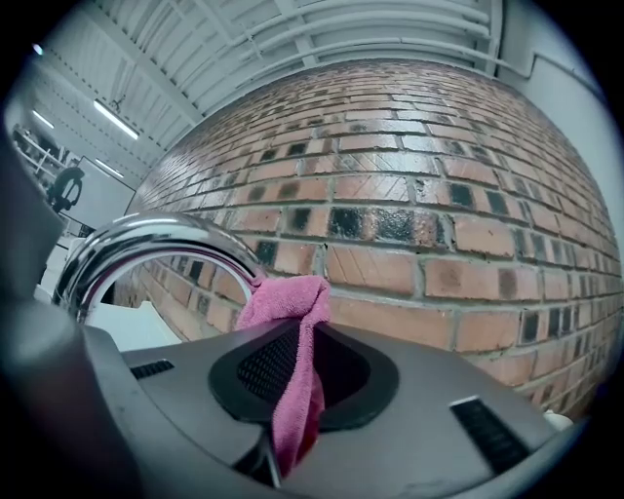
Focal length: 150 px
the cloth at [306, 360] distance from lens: 99 mm
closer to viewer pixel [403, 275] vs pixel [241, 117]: pixel [403, 275]
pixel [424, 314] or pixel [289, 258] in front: pixel [424, 314]
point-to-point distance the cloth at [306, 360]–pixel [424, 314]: 139 mm
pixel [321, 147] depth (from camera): 270 mm
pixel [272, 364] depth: 75 mm
